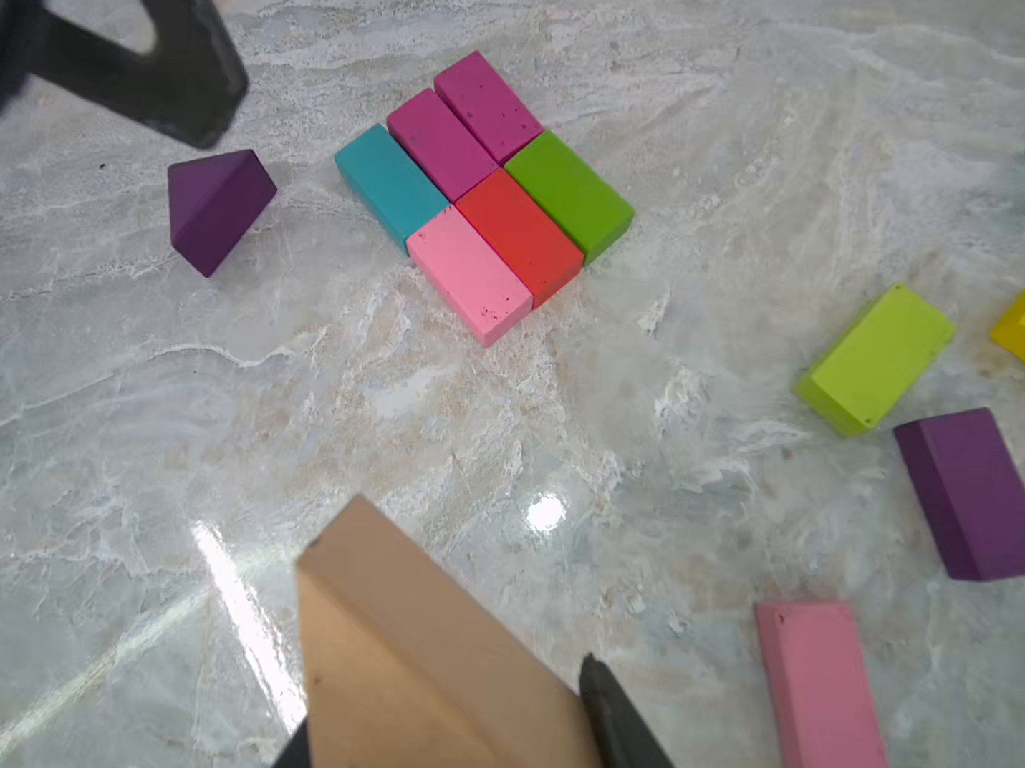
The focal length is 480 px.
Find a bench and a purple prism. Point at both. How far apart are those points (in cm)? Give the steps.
Bench: pixel (44, 426), depth ≈ 23.2 cm
Purple prism: pixel (219, 202), depth ≈ 23.0 cm
Gap in the image plane ≈ 13.1 cm
Depth gap = 23.2 − 23.0 = 0.2 cm
Total distance = √(gap in the image plane² + depth gap²) = √(13.1² + 0.2²) = 13.1 cm
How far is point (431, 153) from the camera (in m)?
0.240
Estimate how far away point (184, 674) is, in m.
0.201
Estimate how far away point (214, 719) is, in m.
0.196
